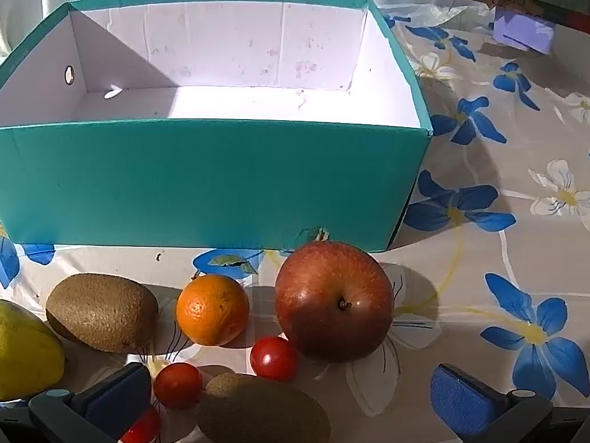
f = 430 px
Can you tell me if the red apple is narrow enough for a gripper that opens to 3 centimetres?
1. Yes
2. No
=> 2. No
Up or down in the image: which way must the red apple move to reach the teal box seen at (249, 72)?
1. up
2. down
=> 1. up
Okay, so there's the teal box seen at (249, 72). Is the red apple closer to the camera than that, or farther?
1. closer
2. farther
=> 1. closer
